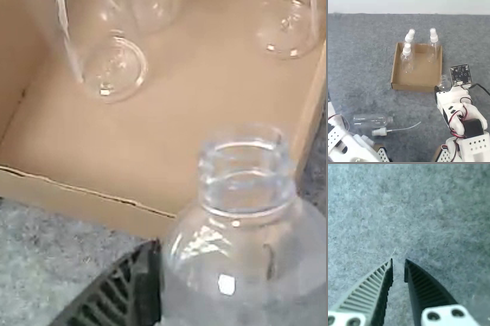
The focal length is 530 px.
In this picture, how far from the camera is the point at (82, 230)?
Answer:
256 mm.
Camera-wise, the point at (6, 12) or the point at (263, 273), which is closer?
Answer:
The point at (263, 273).
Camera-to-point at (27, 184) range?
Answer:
230 mm.
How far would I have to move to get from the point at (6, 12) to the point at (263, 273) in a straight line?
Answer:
195 mm.
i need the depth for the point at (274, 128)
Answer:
261 mm.
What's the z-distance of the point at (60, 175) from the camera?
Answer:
270 mm.
